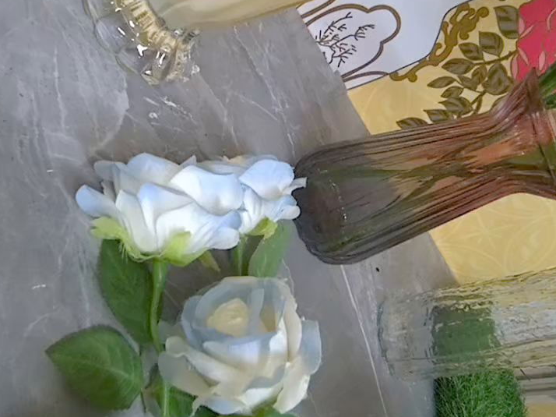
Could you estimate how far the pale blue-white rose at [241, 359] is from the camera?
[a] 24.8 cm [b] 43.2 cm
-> [a] 24.8 cm
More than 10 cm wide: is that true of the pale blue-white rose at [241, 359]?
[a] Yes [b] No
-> [b] No
